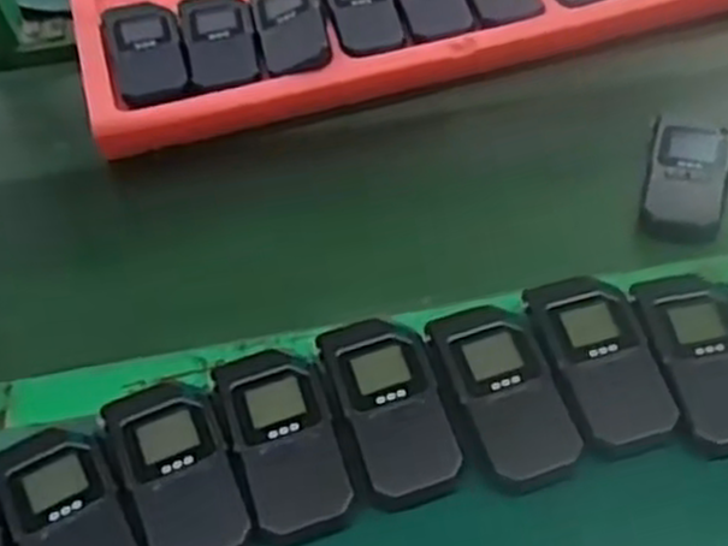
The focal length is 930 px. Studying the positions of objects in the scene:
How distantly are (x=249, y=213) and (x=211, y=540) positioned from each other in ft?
1.166

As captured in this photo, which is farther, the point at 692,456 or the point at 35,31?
the point at 35,31

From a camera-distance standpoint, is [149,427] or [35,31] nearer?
[149,427]

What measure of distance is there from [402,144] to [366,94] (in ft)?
0.187

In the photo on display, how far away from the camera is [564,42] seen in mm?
742

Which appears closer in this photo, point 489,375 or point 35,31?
point 489,375

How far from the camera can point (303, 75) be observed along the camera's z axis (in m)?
0.738

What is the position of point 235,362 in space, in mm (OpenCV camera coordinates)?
(-75, 53, 562)

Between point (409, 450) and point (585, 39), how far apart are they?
15.90 inches

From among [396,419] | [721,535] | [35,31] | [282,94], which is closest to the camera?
[721,535]

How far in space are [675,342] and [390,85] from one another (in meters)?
0.331

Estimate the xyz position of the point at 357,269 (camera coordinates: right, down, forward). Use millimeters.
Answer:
(-4, -3, 825)

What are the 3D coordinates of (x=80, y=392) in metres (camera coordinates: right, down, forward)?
(-0.171, 0.073, 0.585)

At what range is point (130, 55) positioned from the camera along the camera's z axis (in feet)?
2.486

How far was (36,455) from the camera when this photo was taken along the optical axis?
0.528 metres

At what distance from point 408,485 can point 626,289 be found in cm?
18.1

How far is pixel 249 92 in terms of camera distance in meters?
0.736

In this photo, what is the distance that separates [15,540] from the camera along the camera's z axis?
0.498m

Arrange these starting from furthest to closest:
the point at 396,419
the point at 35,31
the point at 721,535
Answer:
the point at 35,31
the point at 396,419
the point at 721,535

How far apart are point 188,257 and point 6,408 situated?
257mm

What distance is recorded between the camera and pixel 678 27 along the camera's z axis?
75.7 cm

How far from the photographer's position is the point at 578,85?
0.772 metres

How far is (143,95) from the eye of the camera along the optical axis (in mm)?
737
